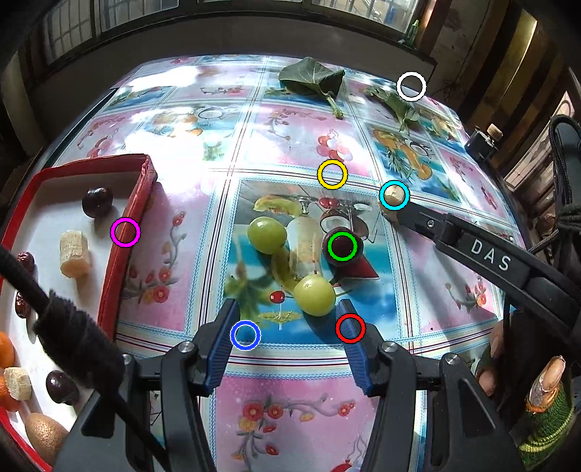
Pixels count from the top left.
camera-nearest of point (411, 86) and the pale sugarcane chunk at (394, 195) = The pale sugarcane chunk at (394, 195).
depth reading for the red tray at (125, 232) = 5 inches.
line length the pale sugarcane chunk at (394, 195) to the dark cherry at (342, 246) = 3 inches.
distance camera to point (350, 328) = 4 inches.
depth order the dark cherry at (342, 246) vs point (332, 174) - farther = Point (332, 174).
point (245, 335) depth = 5 inches.
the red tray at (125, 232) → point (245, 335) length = 4 inches.
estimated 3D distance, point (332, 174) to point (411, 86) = 53 inches.
